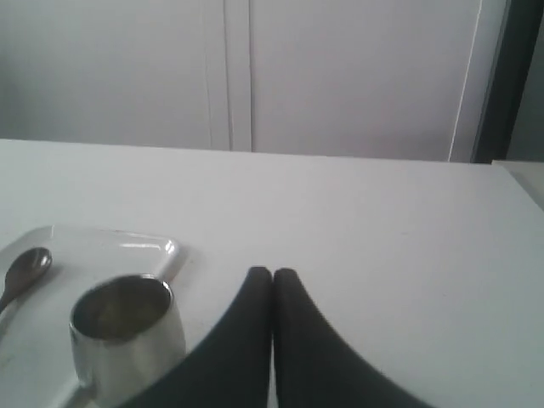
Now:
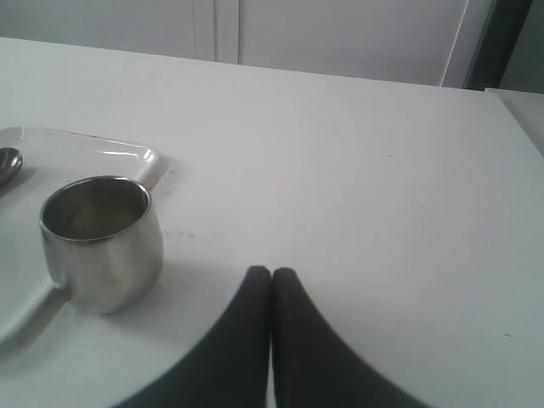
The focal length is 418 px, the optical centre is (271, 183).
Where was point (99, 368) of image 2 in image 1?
out of view
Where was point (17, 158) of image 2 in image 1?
[47, 257]
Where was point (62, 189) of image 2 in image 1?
[91, 291]
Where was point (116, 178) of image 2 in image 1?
[141, 277]
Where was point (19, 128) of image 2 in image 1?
[49, 227]
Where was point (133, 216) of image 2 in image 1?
[156, 311]
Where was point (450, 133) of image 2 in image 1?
[460, 208]
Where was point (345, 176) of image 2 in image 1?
[360, 257]
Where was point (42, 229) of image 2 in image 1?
[72, 330]
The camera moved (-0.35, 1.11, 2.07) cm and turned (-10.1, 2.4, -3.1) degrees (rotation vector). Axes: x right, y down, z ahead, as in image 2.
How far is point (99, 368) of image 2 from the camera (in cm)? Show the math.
Match in image 1: out of view, so can't triangulate
Depth ≈ 26.3 cm
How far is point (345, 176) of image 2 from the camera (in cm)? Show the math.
Match in image 1: (360, 257)
Lens distortion: small
Corrected for the turn = (360, 257) rotated by (10.1, -2.4, 3.1) degrees = (338, 186)
Shift in y = 186 − 176 = 10 px
Pixels from centre = 186 − 183 = 3 px
Depth = (focal length × move down − pixels from centre × move ahead) / shift = (418 × 1.11 − 3 × 2.07) / 10 = (463.98 − 6.21) / 10 = 457.77 / 10 = 45.8 cm
